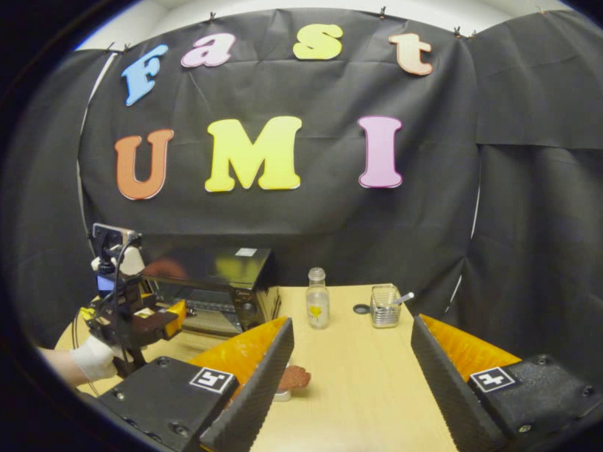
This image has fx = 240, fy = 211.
Prompt: How far do you reckon the surface at x=451, y=320 is from the surface at x=355, y=116, in cm? Format: JSON
Response: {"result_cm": 117.4}

Prompt: Find the wooden table and give the pixel. Format: JSON
Response: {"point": [362, 394]}

Prompt: Where along the depth axis is the surface at x=433, y=289, counting from the camera, in cm? Format: JSON
Response: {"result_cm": 93.9}

Prompt: Point to an oven, then give the depth in cm. Format: JSON
Response: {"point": [221, 283], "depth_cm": 49.4}

